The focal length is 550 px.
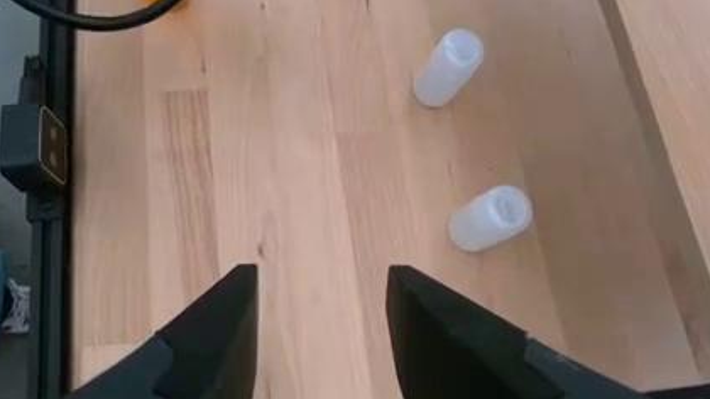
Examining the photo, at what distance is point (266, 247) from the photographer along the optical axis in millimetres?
380

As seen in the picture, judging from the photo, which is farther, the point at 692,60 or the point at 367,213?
the point at 367,213

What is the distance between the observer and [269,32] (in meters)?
0.430

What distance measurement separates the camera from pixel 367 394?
0.366 meters

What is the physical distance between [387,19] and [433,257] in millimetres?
198

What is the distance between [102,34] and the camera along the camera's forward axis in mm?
400

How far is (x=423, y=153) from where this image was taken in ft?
1.403

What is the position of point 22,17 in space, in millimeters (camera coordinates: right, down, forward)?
(-802, -441, 1228)

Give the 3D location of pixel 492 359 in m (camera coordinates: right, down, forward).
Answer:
(0.017, 0.020, 0.071)

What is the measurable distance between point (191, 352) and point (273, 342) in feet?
1.010

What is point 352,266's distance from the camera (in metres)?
0.389

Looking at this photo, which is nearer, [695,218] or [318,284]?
[695,218]

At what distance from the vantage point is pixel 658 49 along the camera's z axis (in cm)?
31.0

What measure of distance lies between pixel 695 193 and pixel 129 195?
33.0 cm

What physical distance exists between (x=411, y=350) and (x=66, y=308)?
317 mm

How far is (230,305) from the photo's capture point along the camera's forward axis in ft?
0.264

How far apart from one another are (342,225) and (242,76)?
13.7 cm

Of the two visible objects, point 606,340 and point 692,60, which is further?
point 606,340

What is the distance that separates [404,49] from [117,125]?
23.3 centimetres

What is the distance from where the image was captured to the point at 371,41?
448 mm

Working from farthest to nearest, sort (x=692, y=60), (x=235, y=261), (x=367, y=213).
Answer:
(x=367, y=213) > (x=235, y=261) > (x=692, y=60)

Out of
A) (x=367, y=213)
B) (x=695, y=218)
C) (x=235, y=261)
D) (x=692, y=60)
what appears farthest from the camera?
(x=367, y=213)

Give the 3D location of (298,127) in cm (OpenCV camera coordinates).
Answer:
(-4.3, -5.4, 41.2)
